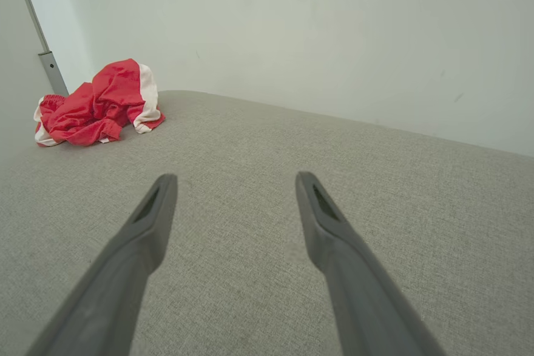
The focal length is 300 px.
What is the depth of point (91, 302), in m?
0.064
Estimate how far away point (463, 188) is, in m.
0.270
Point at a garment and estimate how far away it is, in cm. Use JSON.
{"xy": [98, 104], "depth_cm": 43.2}
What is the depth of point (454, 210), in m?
0.247
